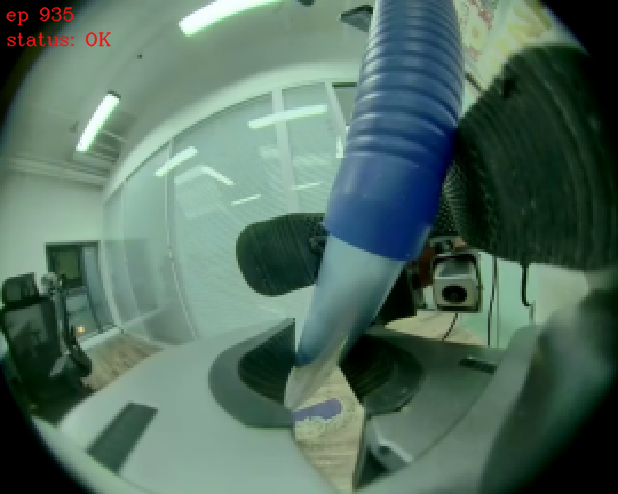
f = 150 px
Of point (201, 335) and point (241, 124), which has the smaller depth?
point (241, 124)
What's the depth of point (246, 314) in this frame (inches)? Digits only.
41.2
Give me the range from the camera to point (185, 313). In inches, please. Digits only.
43.2
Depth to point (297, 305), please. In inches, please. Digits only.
40.1
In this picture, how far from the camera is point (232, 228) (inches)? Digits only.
39.8
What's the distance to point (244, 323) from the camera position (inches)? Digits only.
41.5
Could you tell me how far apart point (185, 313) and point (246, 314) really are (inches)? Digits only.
29.0
